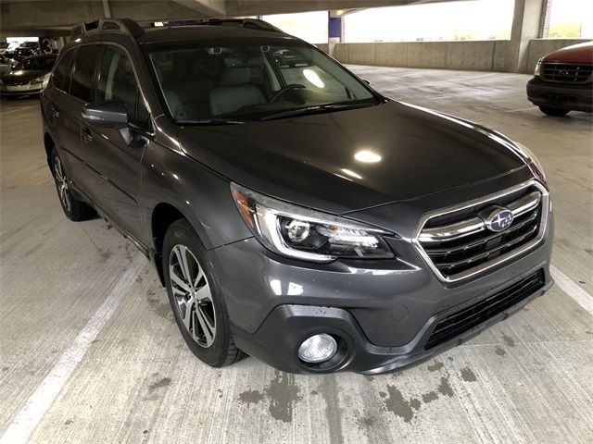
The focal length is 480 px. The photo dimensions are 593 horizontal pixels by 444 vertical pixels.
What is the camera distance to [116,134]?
2.82 metres

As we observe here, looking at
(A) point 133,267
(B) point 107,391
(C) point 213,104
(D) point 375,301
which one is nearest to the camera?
(D) point 375,301

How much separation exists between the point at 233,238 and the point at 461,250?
2.99 ft

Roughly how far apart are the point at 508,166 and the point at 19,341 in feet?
9.09

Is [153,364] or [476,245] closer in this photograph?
[476,245]

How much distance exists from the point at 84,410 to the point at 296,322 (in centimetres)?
116

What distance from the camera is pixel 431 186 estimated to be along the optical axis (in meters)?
1.96

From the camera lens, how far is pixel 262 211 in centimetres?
187

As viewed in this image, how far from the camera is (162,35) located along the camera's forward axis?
3.09 m

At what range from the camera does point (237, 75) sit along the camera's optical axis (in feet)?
9.85

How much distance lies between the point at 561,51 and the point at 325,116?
6840 millimetres

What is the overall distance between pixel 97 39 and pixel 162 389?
8.33ft

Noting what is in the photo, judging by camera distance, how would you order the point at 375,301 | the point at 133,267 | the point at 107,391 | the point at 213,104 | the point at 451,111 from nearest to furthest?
the point at 375,301, the point at 107,391, the point at 213,104, the point at 133,267, the point at 451,111

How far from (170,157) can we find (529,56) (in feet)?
63.3

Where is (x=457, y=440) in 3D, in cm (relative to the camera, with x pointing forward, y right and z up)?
(198, 66, -90)

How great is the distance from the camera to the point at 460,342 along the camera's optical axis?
1995 millimetres

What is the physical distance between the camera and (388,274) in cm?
178

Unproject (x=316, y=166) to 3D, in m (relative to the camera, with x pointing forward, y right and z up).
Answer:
(2.07, 0.09, 0.24)

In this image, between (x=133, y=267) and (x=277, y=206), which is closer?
(x=277, y=206)

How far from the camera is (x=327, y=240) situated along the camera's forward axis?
184 cm

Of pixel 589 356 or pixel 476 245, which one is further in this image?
pixel 589 356

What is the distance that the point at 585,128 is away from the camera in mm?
7621

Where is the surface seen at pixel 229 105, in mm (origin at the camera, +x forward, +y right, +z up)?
(2797, -392, 679)
